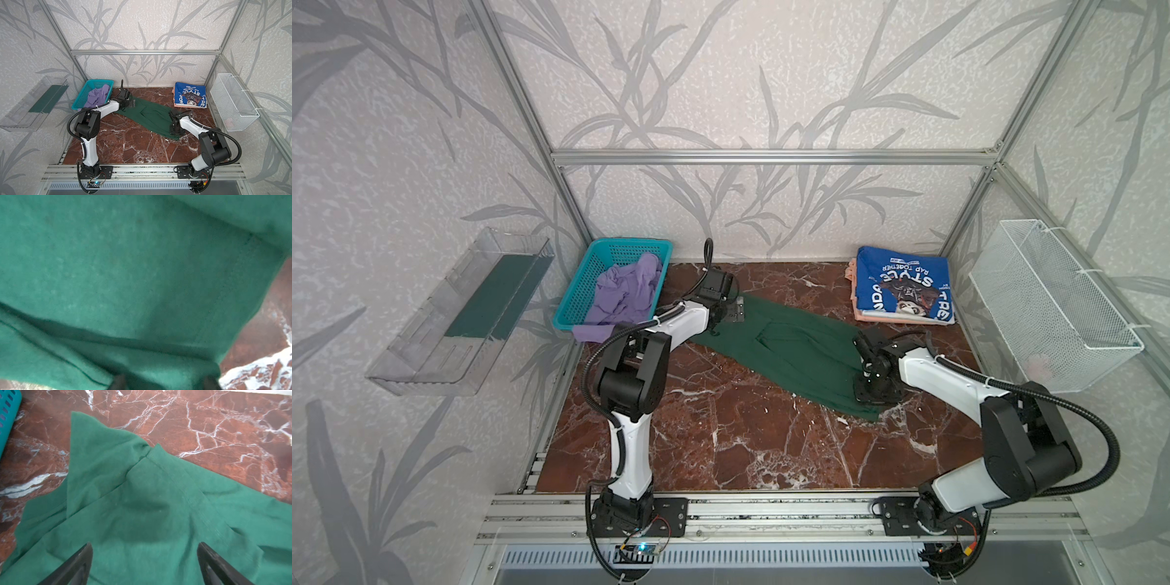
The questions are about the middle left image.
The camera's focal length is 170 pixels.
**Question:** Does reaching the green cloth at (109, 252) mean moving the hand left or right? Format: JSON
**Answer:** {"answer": "left"}

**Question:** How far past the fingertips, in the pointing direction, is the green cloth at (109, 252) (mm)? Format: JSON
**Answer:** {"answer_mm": 23}

